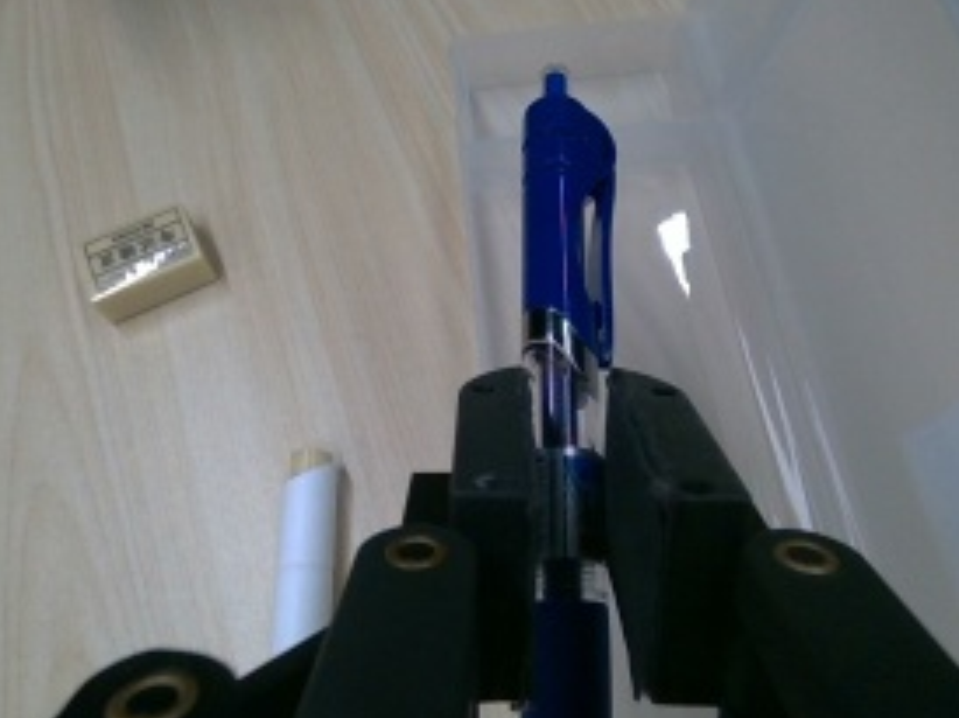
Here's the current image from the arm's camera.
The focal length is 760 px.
Question: Which of the white pen at (x=306, y=523) or the blue pen at (x=568, y=141) would a wiper moving upward from the image's bottom border reach sooner?
Answer: the white pen

Question: If you crop this photo a little at a time from the bottom edge, which of the white pen at (x=306, y=523) or the blue pen at (x=568, y=141) gets cut off first?
Answer: the white pen

Question: Someone behind the camera is looking at the white pen at (x=306, y=523). Which way should they turn their head to see the blue pen at (x=568, y=141), left or right?
Answer: right

Question: Suppose a light puff of air blows the white pen at (x=306, y=523) slightly toward the camera's left. Do the white pen at (x=306, y=523) and the blue pen at (x=568, y=141) end up closer together or further apart?
Answer: further apart

Question: If the white pen at (x=306, y=523) were perfectly sharp in this shot, would any blur on the blue pen at (x=568, y=141) come from it being behind the focus or in front of the focus?
Answer: in front of the focus

